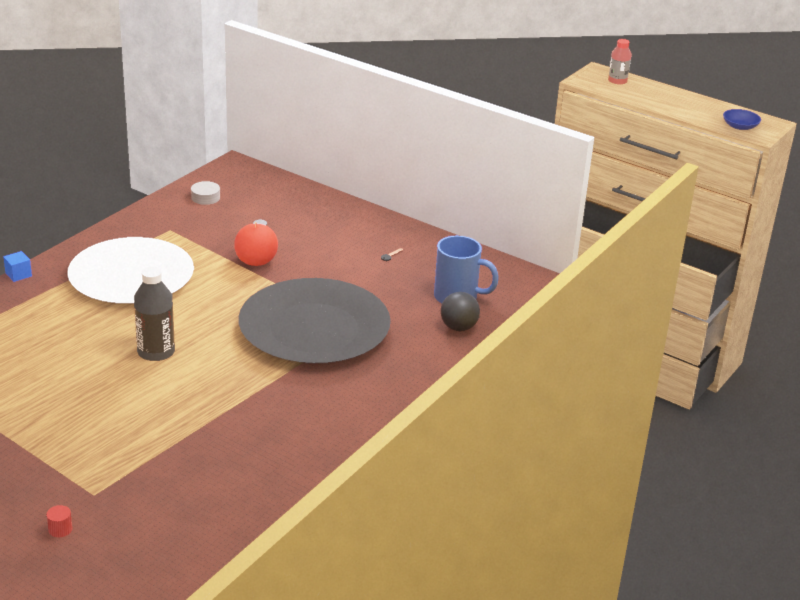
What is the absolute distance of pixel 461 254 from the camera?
7.615 ft

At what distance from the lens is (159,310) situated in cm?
207.8

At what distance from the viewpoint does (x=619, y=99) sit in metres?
3.53

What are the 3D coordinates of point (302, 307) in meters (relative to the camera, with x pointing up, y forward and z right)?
(-0.012, 2.265, -0.161)

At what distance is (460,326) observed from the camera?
2.21 metres

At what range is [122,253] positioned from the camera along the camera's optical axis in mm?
2373

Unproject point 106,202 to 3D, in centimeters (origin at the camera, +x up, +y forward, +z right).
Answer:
(31.6, 444.6, -95.2)

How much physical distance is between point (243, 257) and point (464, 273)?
38.4 centimetres

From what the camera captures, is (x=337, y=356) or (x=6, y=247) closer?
(x=337, y=356)

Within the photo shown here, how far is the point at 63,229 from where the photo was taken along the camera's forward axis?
168.91 inches

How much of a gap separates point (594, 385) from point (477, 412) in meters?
0.42

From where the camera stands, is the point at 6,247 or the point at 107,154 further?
the point at 107,154

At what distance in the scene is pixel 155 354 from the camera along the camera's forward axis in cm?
211.9

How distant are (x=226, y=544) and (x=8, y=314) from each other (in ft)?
2.14

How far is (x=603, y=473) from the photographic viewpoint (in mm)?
2322

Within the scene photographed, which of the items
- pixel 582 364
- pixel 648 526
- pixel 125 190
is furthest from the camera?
pixel 125 190

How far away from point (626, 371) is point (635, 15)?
3.89m

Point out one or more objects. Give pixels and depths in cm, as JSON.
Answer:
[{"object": "ball", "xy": [460, 311], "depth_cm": 219.5}, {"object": "cap", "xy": [59, 521], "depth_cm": 177.5}]
